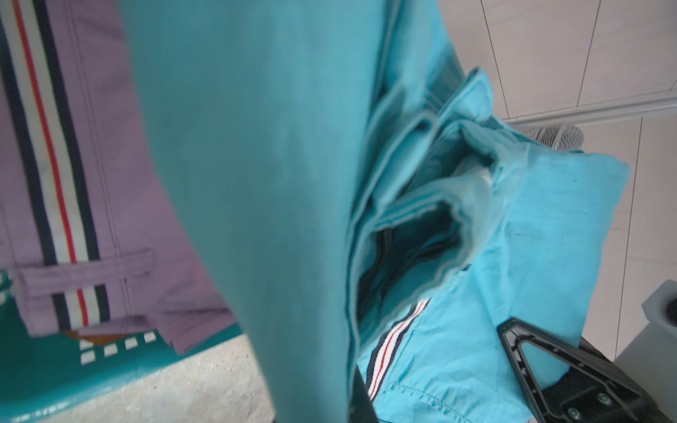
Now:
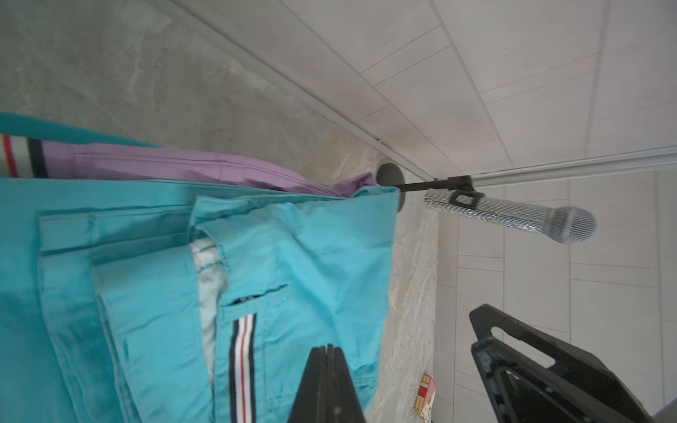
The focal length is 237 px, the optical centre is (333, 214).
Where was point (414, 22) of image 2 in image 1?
out of view
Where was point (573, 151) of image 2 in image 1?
[569, 91]
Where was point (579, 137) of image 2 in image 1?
[577, 72]
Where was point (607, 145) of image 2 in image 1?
[602, 84]
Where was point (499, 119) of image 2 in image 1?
[502, 44]
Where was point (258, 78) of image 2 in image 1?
out of view
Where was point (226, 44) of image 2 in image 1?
out of view
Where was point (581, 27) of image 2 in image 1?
out of view
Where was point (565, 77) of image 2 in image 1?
out of view
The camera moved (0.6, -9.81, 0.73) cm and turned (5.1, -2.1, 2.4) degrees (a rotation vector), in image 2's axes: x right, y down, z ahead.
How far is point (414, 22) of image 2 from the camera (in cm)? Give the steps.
Match in image 1: out of view, so can't triangulate
Depth: about 26.8 cm
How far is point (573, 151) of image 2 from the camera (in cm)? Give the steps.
Match in image 1: (569, 91)
Lens distortion: small, but non-square pixels can throw off triangulation
Depth: about 50.3 cm
